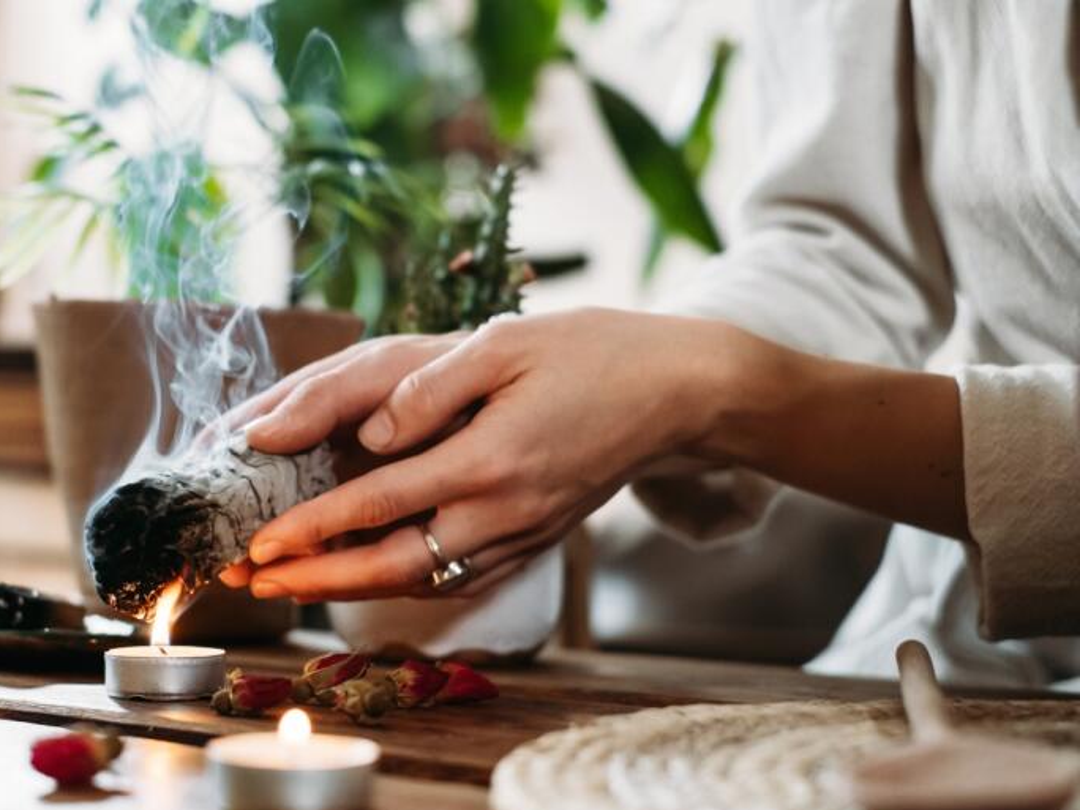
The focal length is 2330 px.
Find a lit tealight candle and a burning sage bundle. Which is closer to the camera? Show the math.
Lit tealight candle: pixel (292, 771), depth ≈ 57.0 cm
Burning sage bundle: pixel (193, 520), depth ≈ 71.7 cm
Compare the depths: 57.0 < 71.7
Closer: lit tealight candle
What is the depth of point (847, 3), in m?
0.956
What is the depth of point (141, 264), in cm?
91.6
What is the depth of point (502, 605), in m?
0.849
